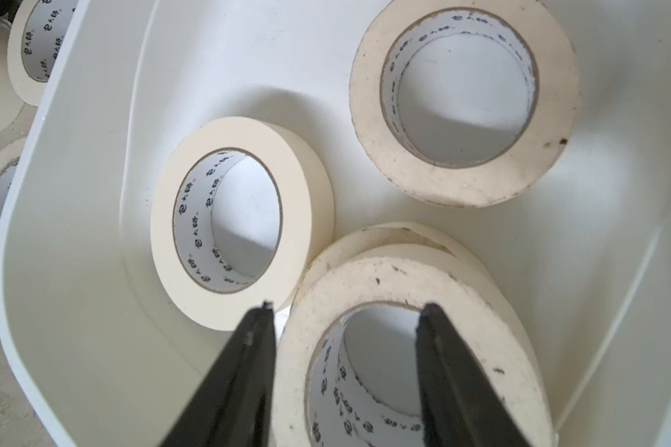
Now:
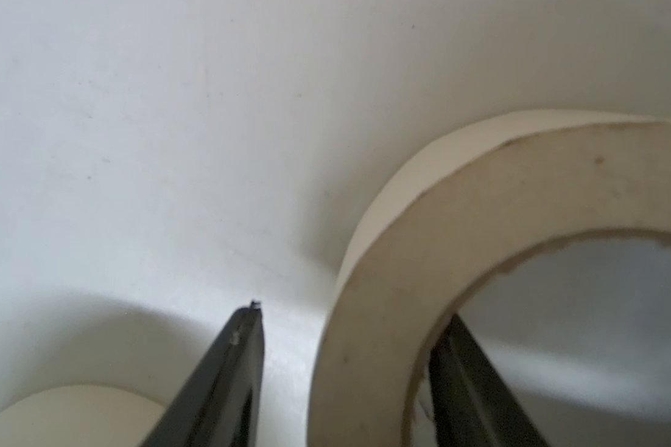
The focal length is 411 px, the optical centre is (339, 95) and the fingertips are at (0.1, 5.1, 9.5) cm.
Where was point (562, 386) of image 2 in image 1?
[462, 116]
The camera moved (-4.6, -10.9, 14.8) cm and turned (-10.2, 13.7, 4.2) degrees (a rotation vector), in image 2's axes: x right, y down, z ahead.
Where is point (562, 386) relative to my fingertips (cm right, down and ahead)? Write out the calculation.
Same point in image 1: (462, 116)
Lens distortion: small
With the camera's turn undone = (462, 116) rotated by (10.2, -13.7, -4.2) degrees = (359, 38)
Disparity in y = 38 - 386 = -348 px
Pixels from centre = 38 - 95 = -57 px
Depth = (focal length · move down - pixels from centre · move ahead) / disparity = (411 · (-10.9) - (-57) · 14.8) / (-348) = (-4479.9 - (-843.6)) / (-348) = -3636.3 / (-348) = 10.4 cm
Right of the camera ≈ 5.6 cm
Down from the camera ≈ 6.9 cm
From the fingertips = (right, down, depth) - fingertips = (5.6, 6.9, 10.4) - (0.1, 5.1, 9.5) = (5.5, 1.8, 0.9) cm
Would closing now pinch that exact spot? no
